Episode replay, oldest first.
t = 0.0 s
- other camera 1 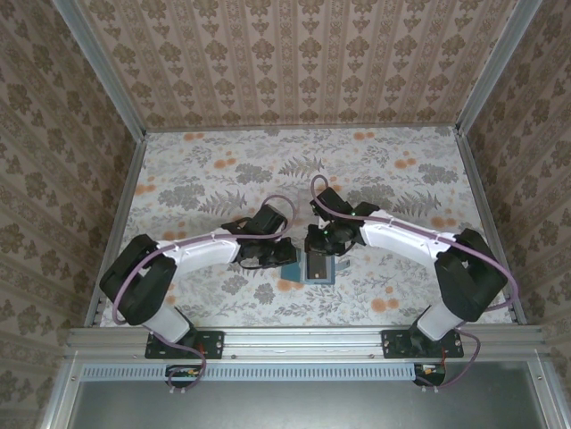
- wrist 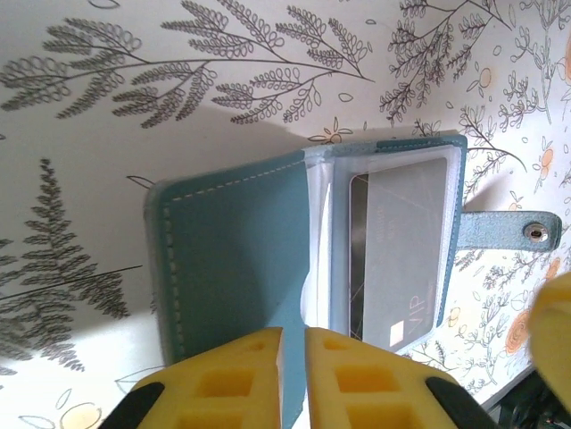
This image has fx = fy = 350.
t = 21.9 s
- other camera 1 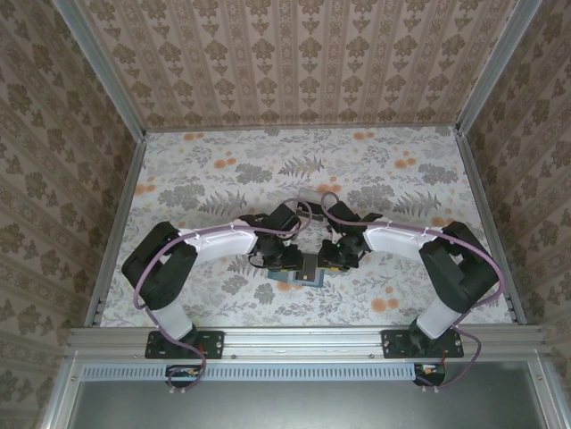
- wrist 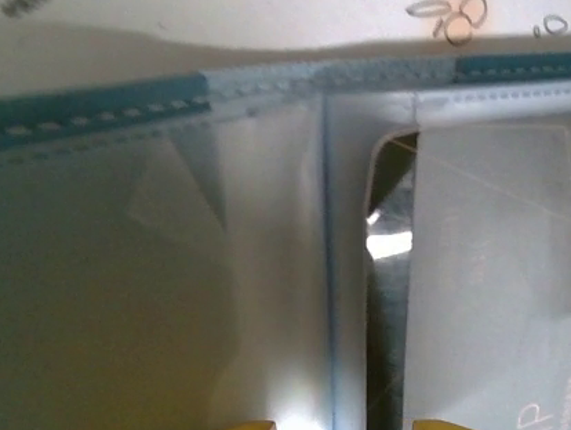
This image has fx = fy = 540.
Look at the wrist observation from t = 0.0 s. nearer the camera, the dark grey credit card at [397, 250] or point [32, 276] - point [32, 276]
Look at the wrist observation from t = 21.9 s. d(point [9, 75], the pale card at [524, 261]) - 83 millimetres
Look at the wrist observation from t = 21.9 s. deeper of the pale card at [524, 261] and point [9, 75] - the pale card at [524, 261]
